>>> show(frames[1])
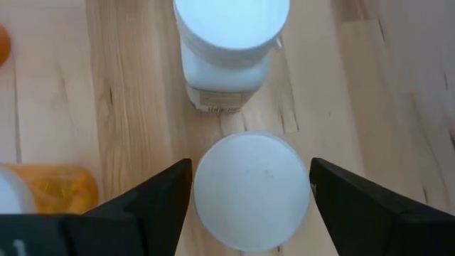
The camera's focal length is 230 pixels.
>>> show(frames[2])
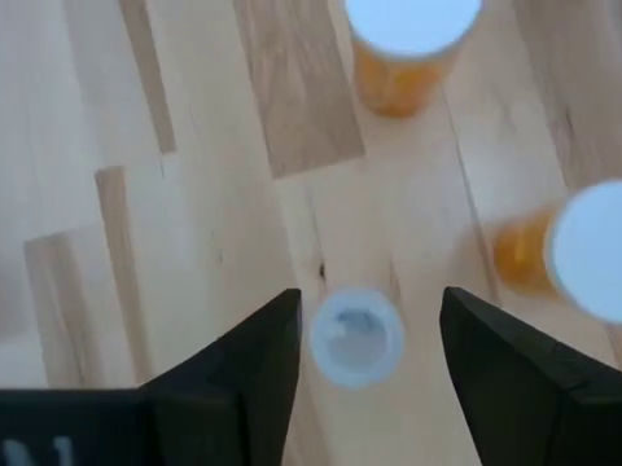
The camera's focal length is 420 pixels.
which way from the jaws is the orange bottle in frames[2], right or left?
right
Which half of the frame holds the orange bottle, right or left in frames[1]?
left
